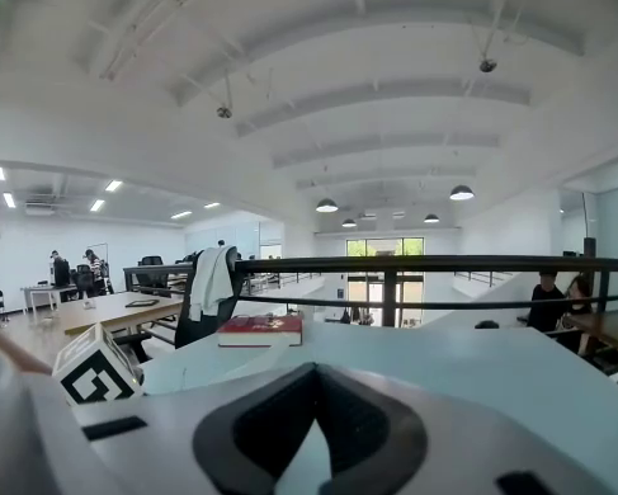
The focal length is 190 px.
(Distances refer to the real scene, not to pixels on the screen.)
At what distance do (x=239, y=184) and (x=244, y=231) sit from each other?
1.723 meters

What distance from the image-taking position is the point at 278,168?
198.75 inches

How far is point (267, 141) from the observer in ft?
13.891

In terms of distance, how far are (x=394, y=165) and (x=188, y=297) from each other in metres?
5.621

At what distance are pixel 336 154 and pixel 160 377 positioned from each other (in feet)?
16.541

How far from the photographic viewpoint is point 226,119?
3.270m

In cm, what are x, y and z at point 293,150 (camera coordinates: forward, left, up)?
(465.2, 39.8, 244.0)

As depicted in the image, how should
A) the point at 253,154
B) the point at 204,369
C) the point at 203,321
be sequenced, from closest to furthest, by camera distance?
the point at 204,369 → the point at 203,321 → the point at 253,154

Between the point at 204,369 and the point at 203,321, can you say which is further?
the point at 203,321

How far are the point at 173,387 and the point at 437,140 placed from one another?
544.7 cm

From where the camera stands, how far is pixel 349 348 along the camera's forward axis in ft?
1.676

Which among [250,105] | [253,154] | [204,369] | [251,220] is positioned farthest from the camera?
[251,220]

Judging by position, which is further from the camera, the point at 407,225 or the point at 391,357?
the point at 407,225

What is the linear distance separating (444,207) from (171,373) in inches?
291.75

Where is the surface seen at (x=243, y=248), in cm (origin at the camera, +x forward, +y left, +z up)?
(553.2, 193.3, 0.4)

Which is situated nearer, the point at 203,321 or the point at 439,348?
the point at 439,348

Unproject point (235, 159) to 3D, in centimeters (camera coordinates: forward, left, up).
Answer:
(403.3, 162.4, 196.7)

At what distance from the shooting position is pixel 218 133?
11.448ft

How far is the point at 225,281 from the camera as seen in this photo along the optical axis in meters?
0.977

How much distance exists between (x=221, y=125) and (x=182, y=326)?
3.797 m

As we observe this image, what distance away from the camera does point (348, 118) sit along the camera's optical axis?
3.543 metres

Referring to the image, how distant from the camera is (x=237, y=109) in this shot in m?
3.134

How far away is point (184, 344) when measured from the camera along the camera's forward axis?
96.8 centimetres
